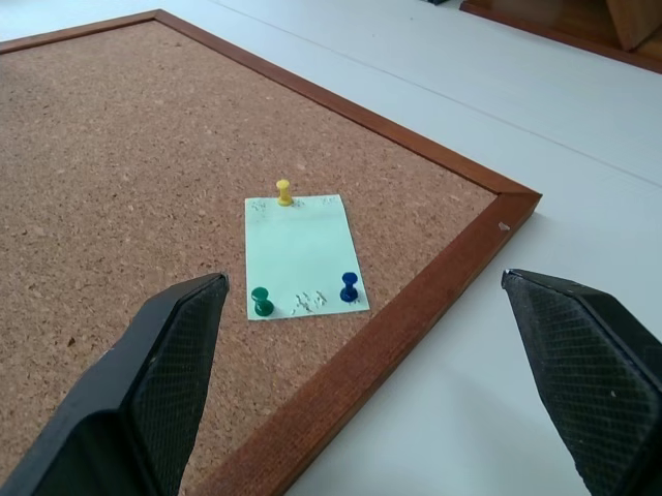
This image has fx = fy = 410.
* **the green note at [299, 257] est. width:** 2 inches
* **lens-to-green note at [299, 257] distance:** 7 inches
